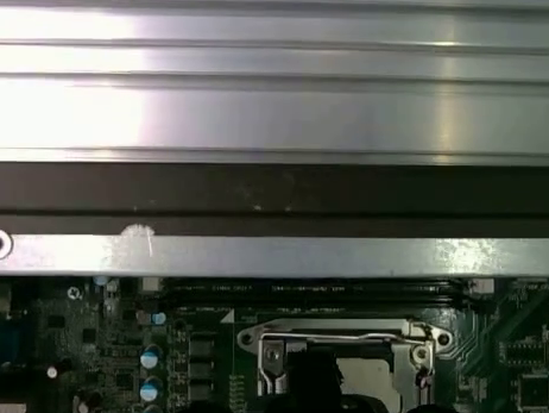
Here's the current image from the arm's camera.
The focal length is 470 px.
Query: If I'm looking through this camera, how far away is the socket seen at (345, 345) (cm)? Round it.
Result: 22cm, roughly.
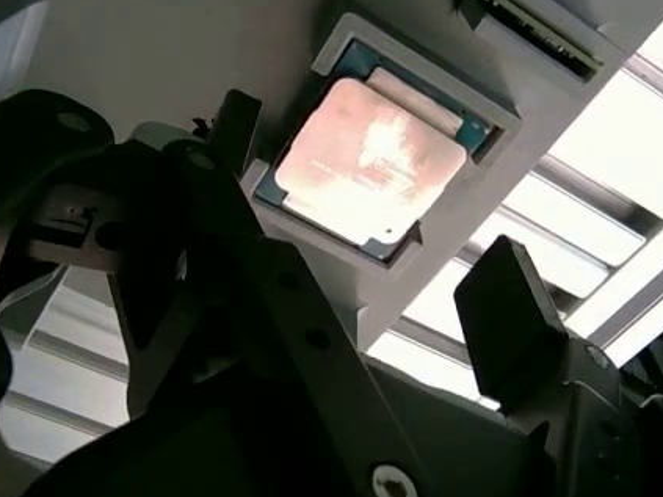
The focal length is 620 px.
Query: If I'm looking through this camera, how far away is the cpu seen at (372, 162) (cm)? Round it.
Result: 17cm, roughly.
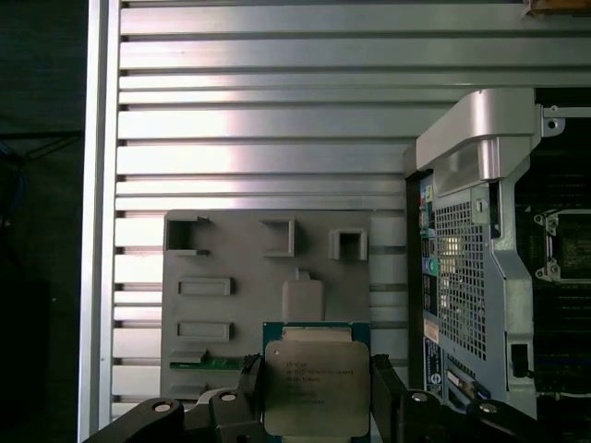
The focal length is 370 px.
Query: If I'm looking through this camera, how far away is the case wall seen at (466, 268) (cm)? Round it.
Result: 27cm, roughly.
